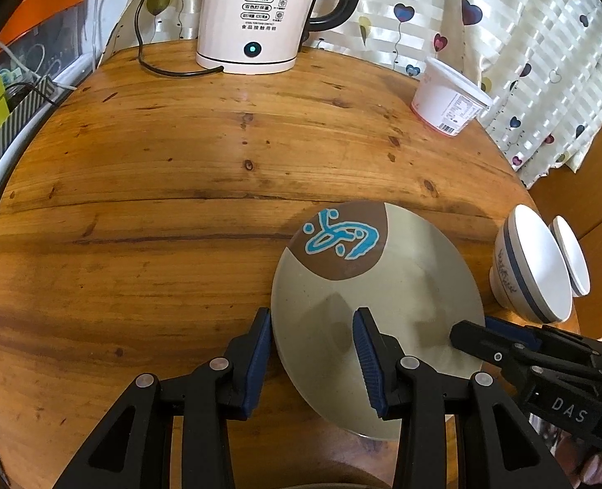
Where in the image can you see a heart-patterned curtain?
(540,56)

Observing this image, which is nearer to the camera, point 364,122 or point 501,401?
point 501,401

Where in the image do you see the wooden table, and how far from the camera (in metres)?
(147, 204), 0.149 metres

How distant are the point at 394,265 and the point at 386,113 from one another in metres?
0.231

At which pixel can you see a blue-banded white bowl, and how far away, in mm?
(528, 275), 123 mm

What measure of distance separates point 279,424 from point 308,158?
7.48 inches

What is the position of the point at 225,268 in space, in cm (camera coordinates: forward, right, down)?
(14.2, -4.4, 1.4)

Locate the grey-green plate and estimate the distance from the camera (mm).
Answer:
(396, 324), 139 mm

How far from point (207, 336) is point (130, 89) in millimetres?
291

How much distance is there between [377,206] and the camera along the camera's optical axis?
169mm

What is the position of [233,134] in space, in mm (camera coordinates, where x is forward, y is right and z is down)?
(198, -58, -94)

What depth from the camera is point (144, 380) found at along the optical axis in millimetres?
61

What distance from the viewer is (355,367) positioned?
4.49 inches

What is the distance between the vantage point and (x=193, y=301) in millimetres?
129

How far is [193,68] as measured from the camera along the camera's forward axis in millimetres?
251

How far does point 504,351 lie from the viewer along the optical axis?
9.5 centimetres

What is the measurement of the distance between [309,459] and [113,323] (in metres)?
0.131

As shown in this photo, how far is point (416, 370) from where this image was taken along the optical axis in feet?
0.222

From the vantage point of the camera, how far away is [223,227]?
15.4cm

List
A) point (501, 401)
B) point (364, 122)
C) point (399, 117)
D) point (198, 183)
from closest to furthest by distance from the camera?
point (501, 401) < point (198, 183) < point (364, 122) < point (399, 117)

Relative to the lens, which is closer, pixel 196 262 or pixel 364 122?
pixel 196 262
